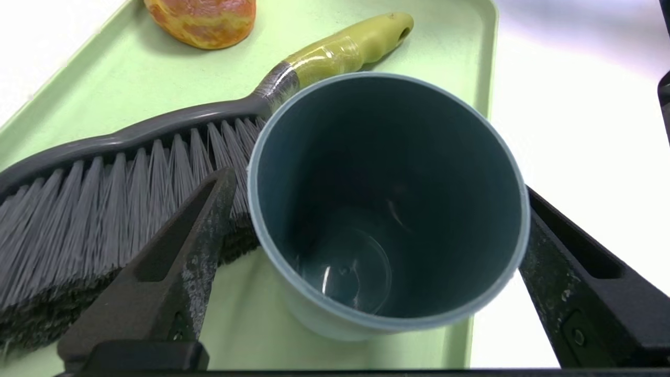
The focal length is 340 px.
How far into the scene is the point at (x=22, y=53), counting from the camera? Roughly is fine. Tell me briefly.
225 mm, roughly.
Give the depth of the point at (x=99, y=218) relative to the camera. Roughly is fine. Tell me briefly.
The camera is 133 mm from the point at (x=99, y=218).
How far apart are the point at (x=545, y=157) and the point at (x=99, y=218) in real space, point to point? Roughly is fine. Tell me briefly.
It's about 259 mm.
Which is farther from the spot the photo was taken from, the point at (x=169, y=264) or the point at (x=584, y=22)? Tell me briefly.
The point at (x=584, y=22) is deeper.
